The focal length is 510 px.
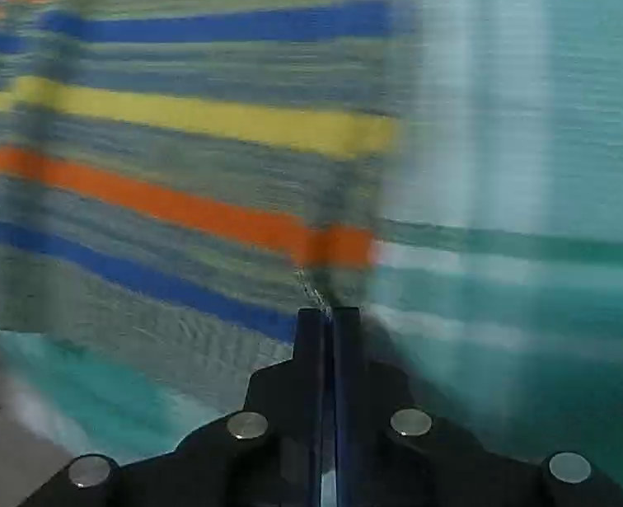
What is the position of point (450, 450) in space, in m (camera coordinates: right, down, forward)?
(0.022, 0.032, 0.075)

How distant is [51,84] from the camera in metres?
0.178

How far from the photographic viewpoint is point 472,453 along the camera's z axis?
2.94 inches

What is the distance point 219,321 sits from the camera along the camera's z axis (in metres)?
0.141

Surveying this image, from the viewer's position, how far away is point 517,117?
0.111m

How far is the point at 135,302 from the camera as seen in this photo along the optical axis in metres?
0.154

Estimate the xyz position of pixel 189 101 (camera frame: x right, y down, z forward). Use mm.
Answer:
(-39, -47, 151)

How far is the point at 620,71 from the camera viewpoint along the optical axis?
0.099 m

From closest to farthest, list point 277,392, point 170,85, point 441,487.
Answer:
point 441,487 < point 277,392 < point 170,85

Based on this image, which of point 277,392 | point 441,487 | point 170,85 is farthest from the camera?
point 170,85

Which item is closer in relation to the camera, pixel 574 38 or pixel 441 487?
pixel 441 487

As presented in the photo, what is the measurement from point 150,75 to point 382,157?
8.8cm

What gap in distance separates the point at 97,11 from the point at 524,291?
0.186 meters

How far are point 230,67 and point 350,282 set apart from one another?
0.075 m

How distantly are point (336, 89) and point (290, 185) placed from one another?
0.029m

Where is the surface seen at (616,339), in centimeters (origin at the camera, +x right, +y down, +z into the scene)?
(6.8, 2.1, 9.8)

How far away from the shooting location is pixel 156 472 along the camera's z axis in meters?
0.071

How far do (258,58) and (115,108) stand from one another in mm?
58

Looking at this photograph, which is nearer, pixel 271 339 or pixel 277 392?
pixel 277 392

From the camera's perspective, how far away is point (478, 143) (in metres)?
0.116

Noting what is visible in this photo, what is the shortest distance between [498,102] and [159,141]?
103 mm

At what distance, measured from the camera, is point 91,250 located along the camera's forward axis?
0.163 m
